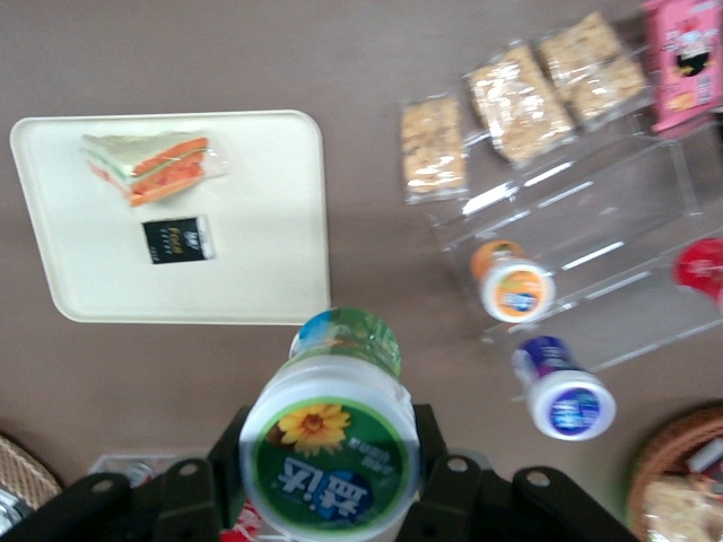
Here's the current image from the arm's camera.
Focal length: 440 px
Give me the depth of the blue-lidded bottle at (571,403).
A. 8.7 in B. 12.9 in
B
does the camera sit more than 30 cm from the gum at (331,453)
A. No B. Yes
A
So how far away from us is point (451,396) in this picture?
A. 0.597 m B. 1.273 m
A
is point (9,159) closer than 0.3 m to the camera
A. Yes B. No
B
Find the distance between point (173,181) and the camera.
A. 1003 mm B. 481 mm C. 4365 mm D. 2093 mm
B
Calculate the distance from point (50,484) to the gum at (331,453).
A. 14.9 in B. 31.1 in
B
